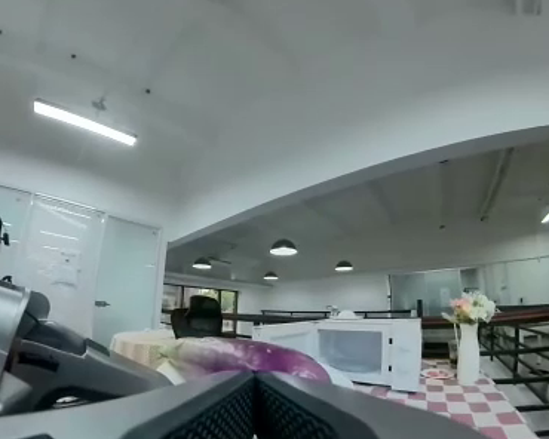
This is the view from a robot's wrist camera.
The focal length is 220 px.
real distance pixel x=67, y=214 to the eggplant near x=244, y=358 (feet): 12
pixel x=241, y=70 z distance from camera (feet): 8
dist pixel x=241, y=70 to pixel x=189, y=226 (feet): 7
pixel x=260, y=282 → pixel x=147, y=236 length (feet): 14
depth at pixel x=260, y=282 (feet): 23
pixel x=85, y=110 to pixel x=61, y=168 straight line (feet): 3
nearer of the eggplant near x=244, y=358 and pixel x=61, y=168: eggplant near x=244, y=358
